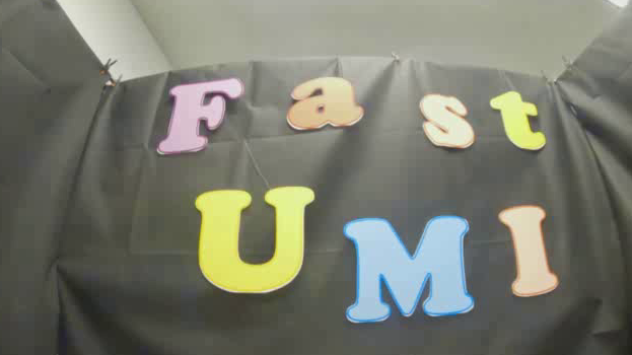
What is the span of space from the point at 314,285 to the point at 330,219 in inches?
8.63

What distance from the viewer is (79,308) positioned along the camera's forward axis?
0.779 metres

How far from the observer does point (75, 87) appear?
1.004 metres

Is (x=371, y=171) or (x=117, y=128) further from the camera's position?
(x=117, y=128)

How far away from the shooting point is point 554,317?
2.369 feet

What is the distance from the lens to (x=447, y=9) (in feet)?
6.548

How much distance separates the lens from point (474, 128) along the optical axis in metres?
1.064

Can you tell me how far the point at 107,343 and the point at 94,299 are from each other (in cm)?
16.6

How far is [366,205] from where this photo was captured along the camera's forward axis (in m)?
0.941

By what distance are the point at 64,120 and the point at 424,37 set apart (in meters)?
2.462

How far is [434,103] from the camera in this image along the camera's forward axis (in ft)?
3.642

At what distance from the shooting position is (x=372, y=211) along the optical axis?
0.932m

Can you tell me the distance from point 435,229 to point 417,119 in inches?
17.62

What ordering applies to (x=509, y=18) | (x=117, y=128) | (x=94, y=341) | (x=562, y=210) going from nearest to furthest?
(x=94, y=341)
(x=562, y=210)
(x=117, y=128)
(x=509, y=18)

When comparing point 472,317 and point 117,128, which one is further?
point 117,128

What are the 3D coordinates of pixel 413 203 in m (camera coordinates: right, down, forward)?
(0.292, 0.082, 0.940)

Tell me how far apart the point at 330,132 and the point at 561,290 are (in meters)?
0.975

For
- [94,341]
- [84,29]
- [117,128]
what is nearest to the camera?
[94,341]

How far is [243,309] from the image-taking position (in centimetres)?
80.1

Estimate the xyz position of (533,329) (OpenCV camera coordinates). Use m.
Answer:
(0.668, 0.485, 0.717)

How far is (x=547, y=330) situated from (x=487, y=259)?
0.348 metres

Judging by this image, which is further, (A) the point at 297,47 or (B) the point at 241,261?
(A) the point at 297,47

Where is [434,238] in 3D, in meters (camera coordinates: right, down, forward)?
(0.347, 0.194, 0.884)
